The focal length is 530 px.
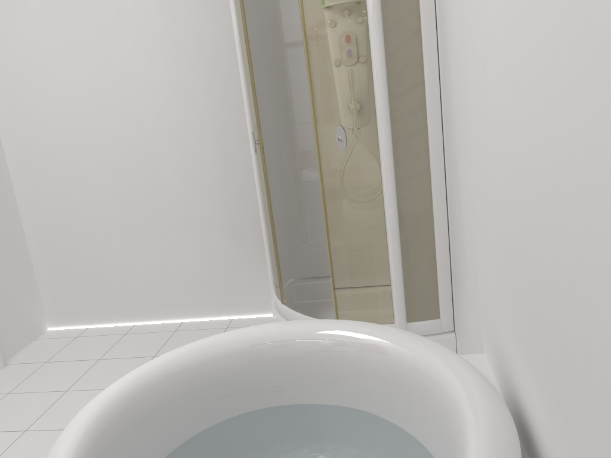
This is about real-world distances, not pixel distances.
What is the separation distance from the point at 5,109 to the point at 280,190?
1.76 m

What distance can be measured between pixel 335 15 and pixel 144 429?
5.19 feet

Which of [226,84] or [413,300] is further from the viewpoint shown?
[226,84]

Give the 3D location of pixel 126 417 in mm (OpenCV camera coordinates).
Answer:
(-432, 454, 1275)

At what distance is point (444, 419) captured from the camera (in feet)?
3.87

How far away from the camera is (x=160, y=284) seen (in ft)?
11.1

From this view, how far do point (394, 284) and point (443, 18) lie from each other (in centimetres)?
104

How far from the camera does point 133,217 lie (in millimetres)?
3301

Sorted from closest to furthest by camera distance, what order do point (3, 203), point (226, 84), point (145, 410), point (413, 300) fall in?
point (145, 410) < point (413, 300) < point (226, 84) < point (3, 203)

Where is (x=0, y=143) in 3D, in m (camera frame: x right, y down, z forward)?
(-1.89, -0.53, 3.28)

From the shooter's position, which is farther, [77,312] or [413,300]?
[77,312]

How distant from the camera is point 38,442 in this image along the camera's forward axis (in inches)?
89.8

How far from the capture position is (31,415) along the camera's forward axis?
98.6 inches

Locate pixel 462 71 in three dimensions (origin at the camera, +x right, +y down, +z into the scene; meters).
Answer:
(0.46, -0.46, 1.54)

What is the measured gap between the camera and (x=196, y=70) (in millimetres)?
3028

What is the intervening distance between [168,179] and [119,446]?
2.17m

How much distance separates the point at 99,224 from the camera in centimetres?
334

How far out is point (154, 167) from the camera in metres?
3.20

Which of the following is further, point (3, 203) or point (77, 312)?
point (77, 312)

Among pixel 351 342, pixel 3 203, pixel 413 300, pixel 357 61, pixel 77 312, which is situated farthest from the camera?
pixel 77 312

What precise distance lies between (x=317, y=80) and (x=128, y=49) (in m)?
1.48

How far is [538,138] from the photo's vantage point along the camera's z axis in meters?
0.87

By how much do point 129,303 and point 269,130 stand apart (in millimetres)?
1481
